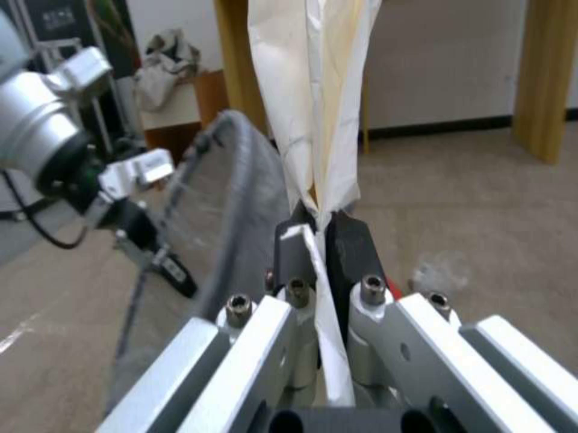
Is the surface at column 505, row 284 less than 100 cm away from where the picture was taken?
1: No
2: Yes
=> 2
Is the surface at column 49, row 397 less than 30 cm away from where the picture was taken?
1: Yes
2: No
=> 2
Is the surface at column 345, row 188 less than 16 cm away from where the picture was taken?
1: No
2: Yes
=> 2
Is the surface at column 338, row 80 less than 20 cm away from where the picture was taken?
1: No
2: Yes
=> 2
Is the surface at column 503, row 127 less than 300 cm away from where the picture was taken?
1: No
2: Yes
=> 2
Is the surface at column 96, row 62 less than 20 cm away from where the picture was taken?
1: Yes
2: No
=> 2
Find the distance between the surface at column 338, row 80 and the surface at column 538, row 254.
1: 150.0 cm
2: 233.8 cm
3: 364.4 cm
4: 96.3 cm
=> 4
